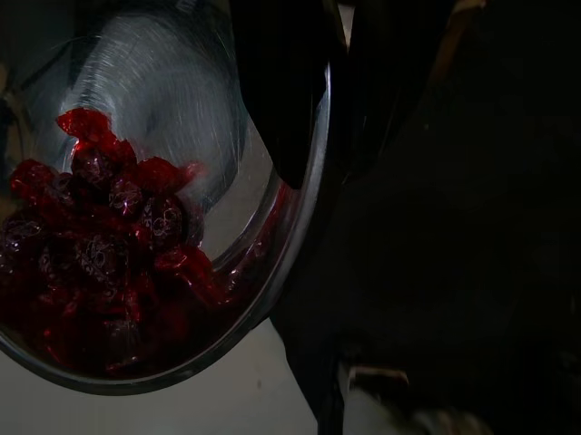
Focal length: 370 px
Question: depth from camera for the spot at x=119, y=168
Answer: 6.1 inches

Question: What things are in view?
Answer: There is a shiny metal bowl, a pile of red-wrapped candies, and dark gripper fingers.

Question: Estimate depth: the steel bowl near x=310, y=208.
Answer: 3.2 inches

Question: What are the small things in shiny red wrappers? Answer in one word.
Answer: Candies

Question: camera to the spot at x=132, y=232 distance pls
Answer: 6.5 inches

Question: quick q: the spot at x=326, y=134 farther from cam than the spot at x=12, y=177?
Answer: no

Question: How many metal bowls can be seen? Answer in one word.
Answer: One

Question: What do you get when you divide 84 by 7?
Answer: Dividing 84 by 7 gives 12.

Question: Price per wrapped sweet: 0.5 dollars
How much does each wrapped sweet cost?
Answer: Each wrapped sweet costs 0.5 dollars.

